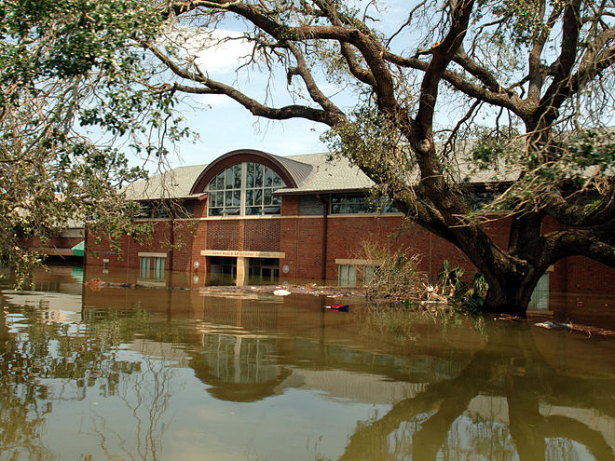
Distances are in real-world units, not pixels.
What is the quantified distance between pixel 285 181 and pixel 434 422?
2401 cm

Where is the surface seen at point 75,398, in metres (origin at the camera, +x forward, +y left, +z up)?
(5.99, 2.37, -1.72)

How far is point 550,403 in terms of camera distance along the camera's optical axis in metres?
6.29

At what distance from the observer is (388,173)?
40.5 feet

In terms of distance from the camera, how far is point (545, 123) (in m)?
10.4

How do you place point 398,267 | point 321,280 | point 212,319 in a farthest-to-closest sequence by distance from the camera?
point 321,280 > point 398,267 > point 212,319

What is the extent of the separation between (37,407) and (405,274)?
12.7m

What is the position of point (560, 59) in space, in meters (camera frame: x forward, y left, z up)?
(12.01, -5.18, 3.51)

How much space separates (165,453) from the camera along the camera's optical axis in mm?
4584

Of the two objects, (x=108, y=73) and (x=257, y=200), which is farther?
(x=257, y=200)

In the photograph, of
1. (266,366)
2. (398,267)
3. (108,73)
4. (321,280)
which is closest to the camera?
(108,73)

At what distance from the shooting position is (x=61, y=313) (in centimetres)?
1286

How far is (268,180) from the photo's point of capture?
30.6 meters

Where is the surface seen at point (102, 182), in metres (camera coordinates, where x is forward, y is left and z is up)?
(8.26, 2.90, 0.68)

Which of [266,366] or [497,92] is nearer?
[266,366]

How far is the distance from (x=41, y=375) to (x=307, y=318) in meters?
7.02

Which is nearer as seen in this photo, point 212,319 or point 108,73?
point 108,73

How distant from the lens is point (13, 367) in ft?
23.8

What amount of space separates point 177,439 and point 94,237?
197 inches

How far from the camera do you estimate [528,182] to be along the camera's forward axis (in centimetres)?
693

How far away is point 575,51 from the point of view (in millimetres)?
11765

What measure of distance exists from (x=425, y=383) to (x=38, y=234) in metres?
6.00

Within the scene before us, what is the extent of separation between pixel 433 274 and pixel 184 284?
10134mm
